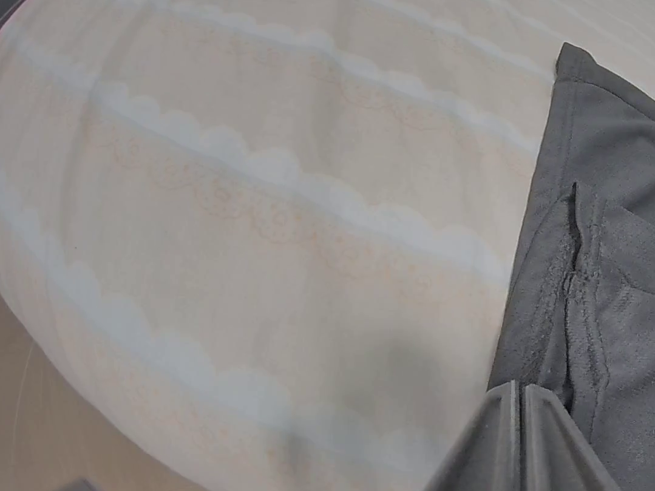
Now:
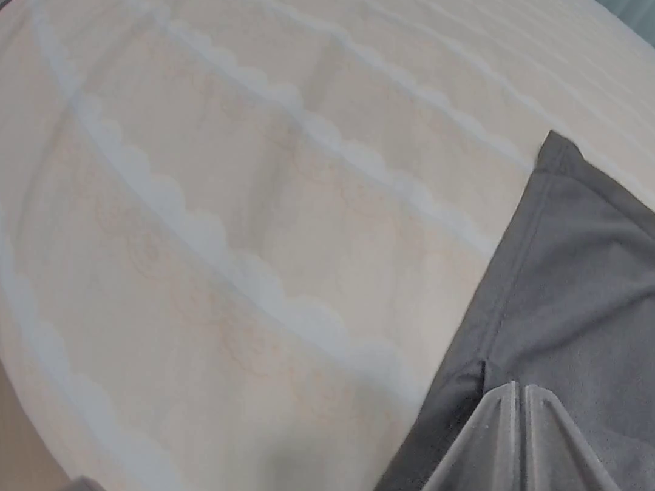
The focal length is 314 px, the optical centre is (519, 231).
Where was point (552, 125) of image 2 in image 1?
[563, 39]
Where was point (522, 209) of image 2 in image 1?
[554, 113]
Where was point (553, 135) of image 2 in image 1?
[567, 46]
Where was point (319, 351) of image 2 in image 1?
[410, 246]
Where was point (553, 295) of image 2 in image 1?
[597, 181]
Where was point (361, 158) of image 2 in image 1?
[402, 83]
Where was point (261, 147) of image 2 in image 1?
[307, 85]
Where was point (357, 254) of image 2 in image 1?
[423, 161]
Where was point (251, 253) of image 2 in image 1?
[325, 175]
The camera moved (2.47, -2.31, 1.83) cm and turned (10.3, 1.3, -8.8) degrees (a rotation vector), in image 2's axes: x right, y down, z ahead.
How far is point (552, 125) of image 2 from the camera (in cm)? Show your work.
In image 1: (563, 39)
Lens distortion: too large to triangulate
Estimated depth ≈ 26.4 cm
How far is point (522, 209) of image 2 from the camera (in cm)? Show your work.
In image 1: (554, 113)
Lens distortion: small
Corrected for the turn = (554, 113) rotated by (-10.3, -1.3, 8.8) degrees = (558, 180)
Disparity in x = 558 - 522 = 36 px
Pixels from centre = 558 - 519 = 39 px
Depth = (focal length * move right - pixels from centre * move ahead) / disparity = (314 * 2.47 - 39 * 1.83) / 36 = (775.58 - 71.37) / 36 = 704.21 / 36 = 19.6 cm
